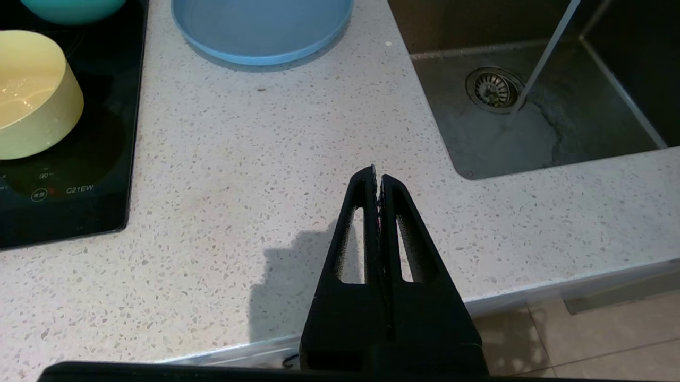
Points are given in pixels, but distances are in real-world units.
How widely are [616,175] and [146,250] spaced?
0.413 meters

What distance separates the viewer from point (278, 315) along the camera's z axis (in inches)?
10.04

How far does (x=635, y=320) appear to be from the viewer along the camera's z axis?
101.9 centimetres

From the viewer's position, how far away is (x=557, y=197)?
1.009 feet

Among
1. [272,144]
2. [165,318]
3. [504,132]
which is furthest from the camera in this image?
[504,132]

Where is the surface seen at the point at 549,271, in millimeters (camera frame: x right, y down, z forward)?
(168, 61, 279)

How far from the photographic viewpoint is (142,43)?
36.6 cm

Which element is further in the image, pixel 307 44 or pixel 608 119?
pixel 608 119

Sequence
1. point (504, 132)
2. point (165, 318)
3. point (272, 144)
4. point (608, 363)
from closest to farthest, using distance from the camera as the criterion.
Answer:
point (165, 318) < point (272, 144) < point (504, 132) < point (608, 363)

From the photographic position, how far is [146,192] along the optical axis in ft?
0.962

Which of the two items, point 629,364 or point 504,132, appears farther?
point 629,364

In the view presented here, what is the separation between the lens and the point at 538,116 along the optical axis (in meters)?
0.645

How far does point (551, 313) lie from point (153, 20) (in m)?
1.187

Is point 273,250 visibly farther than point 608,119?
No

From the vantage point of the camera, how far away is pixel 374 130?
334 mm

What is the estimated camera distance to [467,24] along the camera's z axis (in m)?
0.655

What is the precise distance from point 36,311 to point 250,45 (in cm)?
29.8

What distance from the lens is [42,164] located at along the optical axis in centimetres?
29.7

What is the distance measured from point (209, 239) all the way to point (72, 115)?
16.8 cm

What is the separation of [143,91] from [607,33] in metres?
0.818

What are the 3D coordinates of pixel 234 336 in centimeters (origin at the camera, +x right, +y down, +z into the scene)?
(-7.6, 10.0, 24.7)

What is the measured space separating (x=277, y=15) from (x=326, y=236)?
0.270 m

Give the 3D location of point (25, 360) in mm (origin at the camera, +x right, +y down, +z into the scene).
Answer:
(-214, 112, 235)
